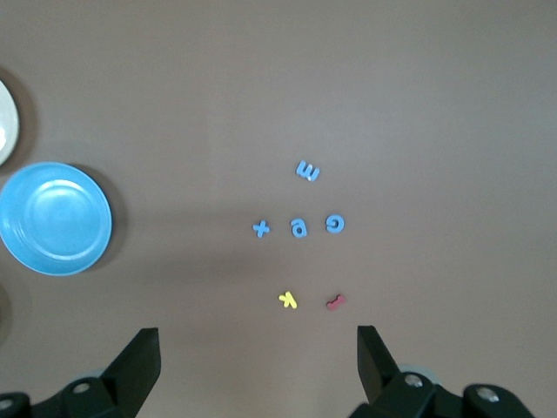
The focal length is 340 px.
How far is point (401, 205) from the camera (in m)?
0.596
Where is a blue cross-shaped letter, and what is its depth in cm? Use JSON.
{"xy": [259, 228], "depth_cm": 59.9}
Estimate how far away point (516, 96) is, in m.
0.571
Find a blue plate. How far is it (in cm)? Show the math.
Position in the image: (55, 211)
Edges: (55, 163), (55, 274)
Apparent size = 274 − 163 = 111 px
Actual size ≈ 19.5 cm
Distance = focal length × actual size / apparent size = 340 × 19.5 / 111 = 59.7 cm
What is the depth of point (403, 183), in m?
0.591
